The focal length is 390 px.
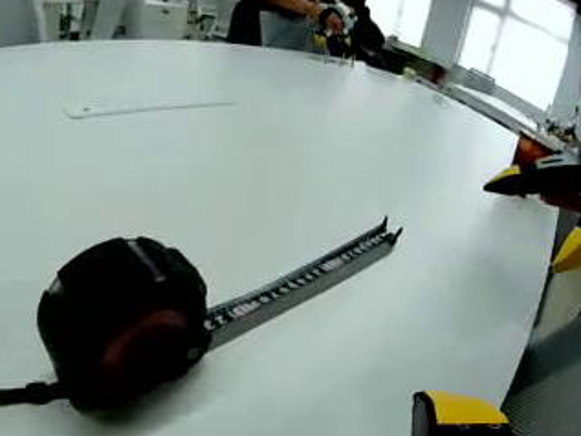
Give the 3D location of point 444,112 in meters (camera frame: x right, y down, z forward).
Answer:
(0.583, -0.378, 1.322)

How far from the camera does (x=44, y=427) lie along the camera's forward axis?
149 millimetres

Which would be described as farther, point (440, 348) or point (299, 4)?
point (299, 4)

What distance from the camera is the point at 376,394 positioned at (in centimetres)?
24.1

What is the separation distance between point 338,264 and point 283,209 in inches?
4.01

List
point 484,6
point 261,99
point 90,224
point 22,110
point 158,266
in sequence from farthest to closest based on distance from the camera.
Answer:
1. point 484,6
2. point 261,99
3. point 22,110
4. point 90,224
5. point 158,266

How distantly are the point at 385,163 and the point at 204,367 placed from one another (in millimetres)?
493

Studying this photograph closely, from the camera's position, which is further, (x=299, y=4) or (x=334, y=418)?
(x=299, y=4)

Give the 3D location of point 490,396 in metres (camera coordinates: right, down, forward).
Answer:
(0.171, 0.141, 0.263)

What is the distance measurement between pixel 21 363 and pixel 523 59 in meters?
5.810

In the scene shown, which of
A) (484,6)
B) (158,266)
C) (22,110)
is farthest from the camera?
(484,6)

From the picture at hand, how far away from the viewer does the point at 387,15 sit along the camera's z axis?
5.287 m

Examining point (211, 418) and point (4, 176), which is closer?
point (211, 418)

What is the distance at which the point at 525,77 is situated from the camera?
4.367 meters

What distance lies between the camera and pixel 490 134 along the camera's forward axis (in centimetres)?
130.0

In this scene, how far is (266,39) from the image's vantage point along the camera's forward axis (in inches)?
57.32

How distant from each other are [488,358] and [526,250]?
0.299 metres

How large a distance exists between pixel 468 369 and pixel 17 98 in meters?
0.693

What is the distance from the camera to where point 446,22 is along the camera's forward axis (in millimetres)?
4776

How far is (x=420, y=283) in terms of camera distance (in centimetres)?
36.9

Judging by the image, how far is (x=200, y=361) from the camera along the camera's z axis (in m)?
0.224

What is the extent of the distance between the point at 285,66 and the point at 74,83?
0.705m

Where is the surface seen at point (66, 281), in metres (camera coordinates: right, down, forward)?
(-0.097, 0.028, 0.148)
